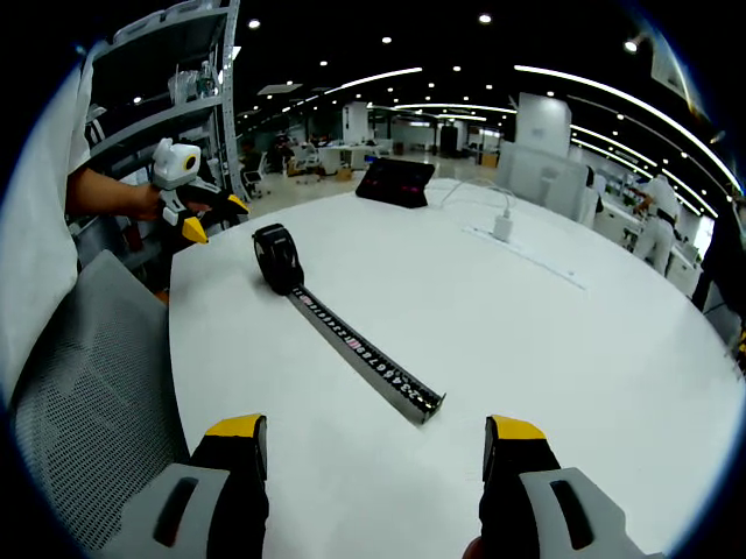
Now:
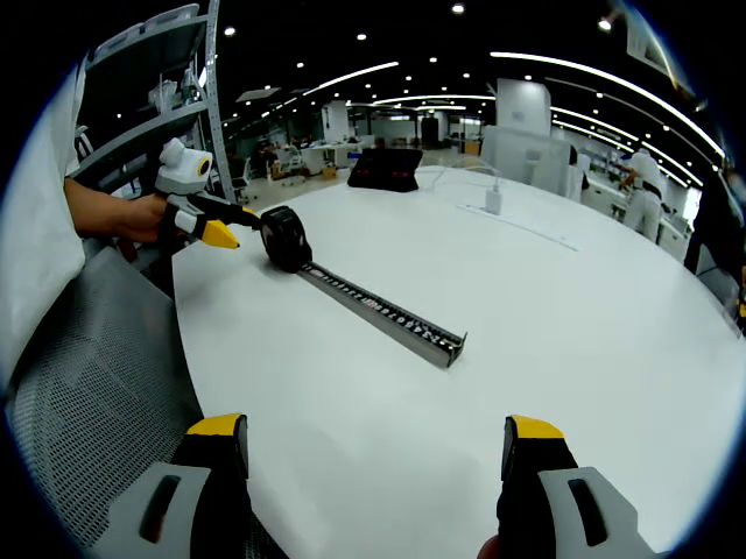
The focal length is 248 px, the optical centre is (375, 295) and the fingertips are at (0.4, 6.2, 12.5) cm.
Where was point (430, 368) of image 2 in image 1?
[405, 423]
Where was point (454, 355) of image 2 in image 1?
[428, 415]
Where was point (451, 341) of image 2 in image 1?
[429, 398]
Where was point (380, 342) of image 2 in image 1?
[357, 389]
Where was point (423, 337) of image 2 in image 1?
[401, 390]
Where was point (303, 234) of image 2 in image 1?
[296, 256]
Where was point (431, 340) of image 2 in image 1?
[409, 395]
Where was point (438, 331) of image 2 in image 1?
[418, 385]
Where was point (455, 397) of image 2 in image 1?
[424, 456]
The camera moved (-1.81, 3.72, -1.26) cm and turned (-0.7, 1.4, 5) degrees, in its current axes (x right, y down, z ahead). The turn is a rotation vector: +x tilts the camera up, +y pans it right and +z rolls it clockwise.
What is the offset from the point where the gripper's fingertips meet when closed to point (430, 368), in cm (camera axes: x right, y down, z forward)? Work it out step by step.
Same point in image 1: (405, 423)
Lens distortion: too large to triangulate
Depth by eye: about 19.0 cm
Right of the camera: about 4.4 cm
Down from the camera: about 5.9 cm
Offset = (right, down, depth) - fingertips = (4.4, 5.9, 19.0) - (0.4, 6.2, 12.5) = (4.0, -0.3, 6.5) cm
Between the fingers? no
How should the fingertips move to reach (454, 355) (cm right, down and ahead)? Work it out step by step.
Same point in image 1: (428, 415)
Lens distortion: too large to triangulate
Depth by eye: about 18.9 cm
Right of the camera: about 6.3 cm
Down from the camera: about 4.8 cm
Offset = (right, down, depth) - fingertips = (6.3, 4.8, 18.9) - (0.4, 6.2, 12.5) = (5.9, -1.4, 6.4) cm
Between the fingers? no
